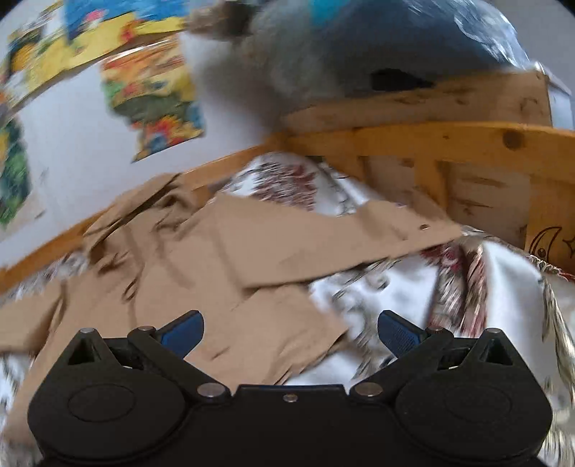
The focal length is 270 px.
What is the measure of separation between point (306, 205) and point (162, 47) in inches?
25.85

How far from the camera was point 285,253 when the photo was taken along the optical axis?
406mm

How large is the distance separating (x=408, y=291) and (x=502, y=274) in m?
0.10

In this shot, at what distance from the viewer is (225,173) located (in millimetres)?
706

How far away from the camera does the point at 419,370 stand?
0.203 ft

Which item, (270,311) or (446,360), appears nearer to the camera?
(446,360)

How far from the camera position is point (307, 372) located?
0.25m

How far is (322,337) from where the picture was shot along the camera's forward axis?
260 millimetres

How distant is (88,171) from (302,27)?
67.7 cm

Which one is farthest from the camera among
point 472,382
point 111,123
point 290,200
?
point 111,123

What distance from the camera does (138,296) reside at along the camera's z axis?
46.4 cm

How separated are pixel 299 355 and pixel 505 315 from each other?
7.67 inches

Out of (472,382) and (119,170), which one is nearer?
(472,382)

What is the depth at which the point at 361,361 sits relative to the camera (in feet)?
0.80

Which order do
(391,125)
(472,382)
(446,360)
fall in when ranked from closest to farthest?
1. (472,382)
2. (446,360)
3. (391,125)

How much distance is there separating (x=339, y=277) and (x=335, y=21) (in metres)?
0.38

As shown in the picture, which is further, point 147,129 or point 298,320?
point 147,129

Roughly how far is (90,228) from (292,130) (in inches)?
24.07

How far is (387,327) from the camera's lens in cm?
11.3

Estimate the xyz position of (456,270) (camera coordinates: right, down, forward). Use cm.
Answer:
(14.5, 2.0, 20.5)

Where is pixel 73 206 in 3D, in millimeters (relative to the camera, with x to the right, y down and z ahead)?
(-650, -126, 602)

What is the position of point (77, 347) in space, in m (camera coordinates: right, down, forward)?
(-0.071, 0.033, 0.064)

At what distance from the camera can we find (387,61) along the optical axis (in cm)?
27.8
